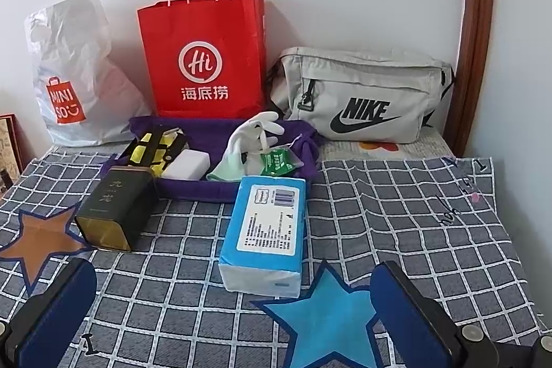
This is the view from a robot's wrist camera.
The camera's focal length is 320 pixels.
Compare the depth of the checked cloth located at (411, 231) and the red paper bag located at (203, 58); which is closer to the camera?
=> The checked cloth is closer to the camera.
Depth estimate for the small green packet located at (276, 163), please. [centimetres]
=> 52.0 cm.
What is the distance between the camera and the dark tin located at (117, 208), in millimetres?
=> The dark tin located at (117, 208) sits about 407 mm away.
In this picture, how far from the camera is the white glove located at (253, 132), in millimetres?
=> Depth: 578 mm.
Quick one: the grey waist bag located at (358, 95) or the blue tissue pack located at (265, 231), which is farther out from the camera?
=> The more distant is the grey waist bag.
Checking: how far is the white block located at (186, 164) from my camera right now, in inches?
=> The camera is 21.0 in from the white block located at (186, 164).
